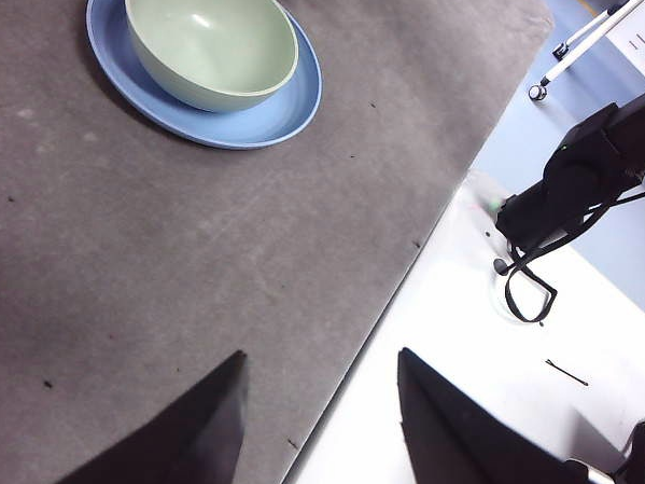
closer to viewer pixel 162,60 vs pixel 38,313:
pixel 38,313
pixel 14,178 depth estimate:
326 mm
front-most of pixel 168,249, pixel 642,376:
pixel 168,249
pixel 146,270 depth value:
341 mm
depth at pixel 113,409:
297 mm
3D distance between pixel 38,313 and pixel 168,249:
91 mm
